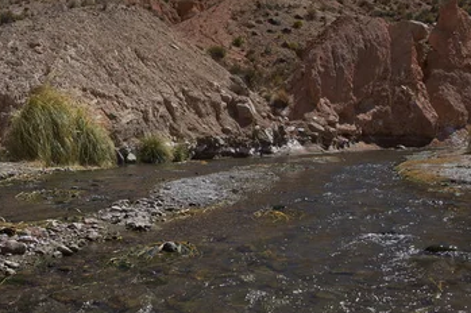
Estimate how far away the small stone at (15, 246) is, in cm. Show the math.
Edges: (0, 246), (27, 248)
True span ~ 32.3 cm
Apparent span = sqrt((27 - 0)**2 + (248 - 246)**2) = 27 px
Focal length ~ 590 px
Depth = focal length * true span / apparent span = 590 * 32.3 / 27 = 705.8 cm
